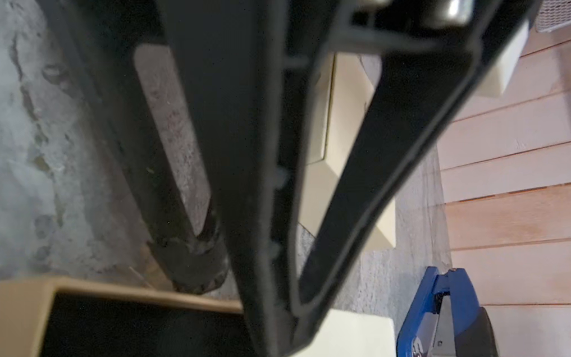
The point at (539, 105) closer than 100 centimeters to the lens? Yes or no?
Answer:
Yes
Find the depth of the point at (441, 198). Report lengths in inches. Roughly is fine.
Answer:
Depth: 22 inches.
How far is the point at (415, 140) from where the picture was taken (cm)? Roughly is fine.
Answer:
Close to 8 centimeters.
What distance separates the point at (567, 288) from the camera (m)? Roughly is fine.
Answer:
I'd estimate 0.49 meters.
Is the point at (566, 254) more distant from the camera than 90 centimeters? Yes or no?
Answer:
No
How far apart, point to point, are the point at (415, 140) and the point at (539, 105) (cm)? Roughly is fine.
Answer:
Somewhere around 59 centimeters.
